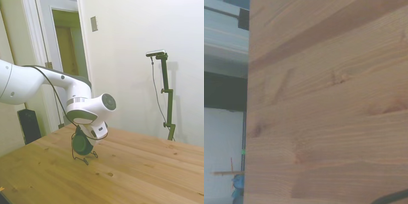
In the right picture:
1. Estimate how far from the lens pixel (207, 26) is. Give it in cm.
About 173.4 cm
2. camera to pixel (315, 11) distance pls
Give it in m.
About 0.459 m
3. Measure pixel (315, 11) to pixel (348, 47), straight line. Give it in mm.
About 96 mm
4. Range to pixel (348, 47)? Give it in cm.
About 39.3 cm
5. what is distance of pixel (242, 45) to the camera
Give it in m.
About 1.832 m
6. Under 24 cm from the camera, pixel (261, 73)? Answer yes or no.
No
